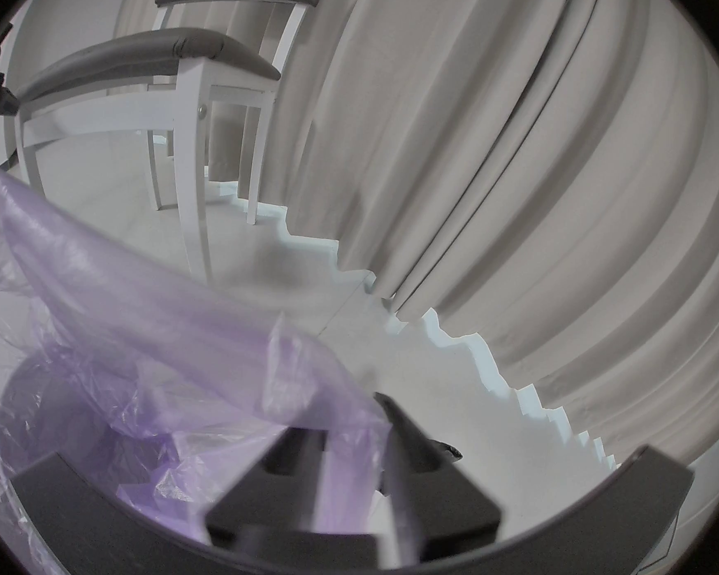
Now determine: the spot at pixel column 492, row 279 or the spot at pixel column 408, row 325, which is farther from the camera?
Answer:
the spot at pixel column 408, row 325
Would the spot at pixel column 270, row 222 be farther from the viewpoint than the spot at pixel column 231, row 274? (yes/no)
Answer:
yes
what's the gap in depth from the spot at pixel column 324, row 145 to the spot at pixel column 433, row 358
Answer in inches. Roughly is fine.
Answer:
4 in
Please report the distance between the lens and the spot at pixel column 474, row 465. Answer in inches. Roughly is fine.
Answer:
14 in
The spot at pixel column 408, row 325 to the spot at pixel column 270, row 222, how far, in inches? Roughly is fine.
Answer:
21 in
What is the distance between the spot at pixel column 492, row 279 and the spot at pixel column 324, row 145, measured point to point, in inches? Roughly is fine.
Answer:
19 in
